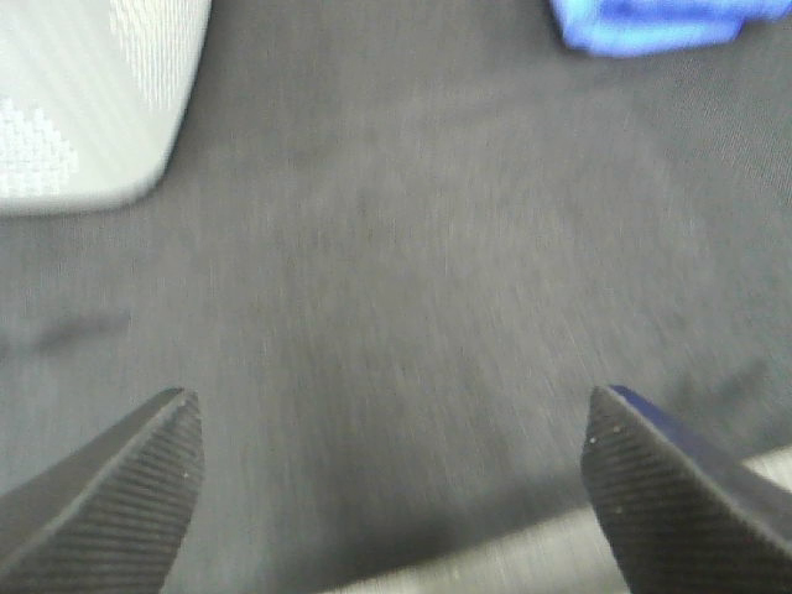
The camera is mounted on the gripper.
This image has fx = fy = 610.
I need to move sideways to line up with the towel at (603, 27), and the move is 16.4 centimeters to the right.
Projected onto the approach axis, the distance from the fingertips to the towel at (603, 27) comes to 39.5 centimeters.
